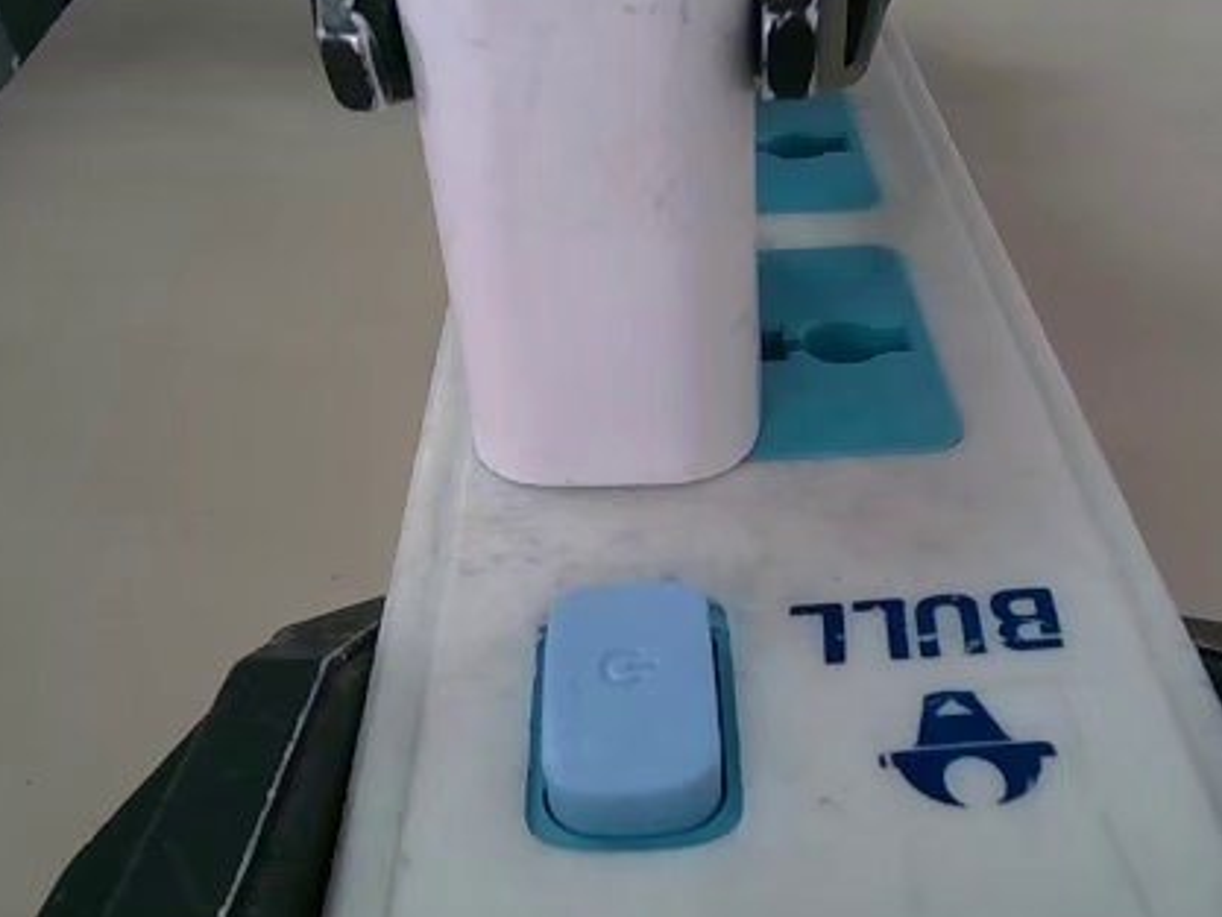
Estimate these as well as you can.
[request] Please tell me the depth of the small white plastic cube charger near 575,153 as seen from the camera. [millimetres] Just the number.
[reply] 75
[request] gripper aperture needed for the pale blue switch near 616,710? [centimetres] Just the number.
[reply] 1.2
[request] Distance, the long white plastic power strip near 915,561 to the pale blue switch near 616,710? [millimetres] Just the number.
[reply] 27
